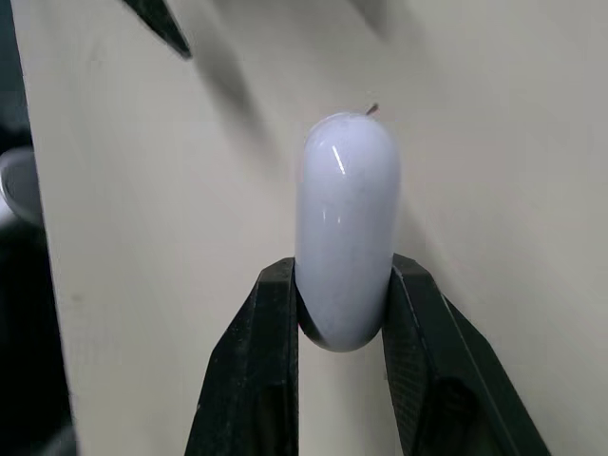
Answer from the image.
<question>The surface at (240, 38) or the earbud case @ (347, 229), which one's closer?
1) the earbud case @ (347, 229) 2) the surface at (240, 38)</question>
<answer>1)</answer>
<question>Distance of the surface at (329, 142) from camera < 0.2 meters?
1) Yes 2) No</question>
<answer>1)</answer>
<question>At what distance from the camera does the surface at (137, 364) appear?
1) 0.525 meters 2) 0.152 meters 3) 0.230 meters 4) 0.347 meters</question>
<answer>2)</answer>
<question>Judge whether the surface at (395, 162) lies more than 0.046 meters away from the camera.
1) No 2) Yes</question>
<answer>2)</answer>
